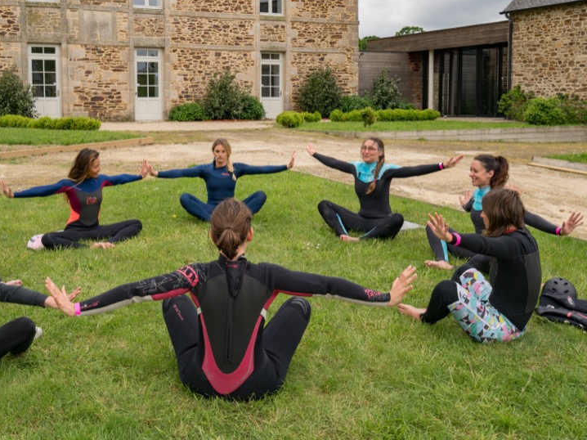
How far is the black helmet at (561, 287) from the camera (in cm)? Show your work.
Opposite edges: (542, 287), (576, 291)
Actual span ≈ 25.8 cm
Span in the image = √((576 - 542)² + (291 - 287)²) = 34 px
Focal length ≈ 670 px
Distance = focal length × actual span / span in the image = 670 × 25.8 / 34 = 508.4 cm
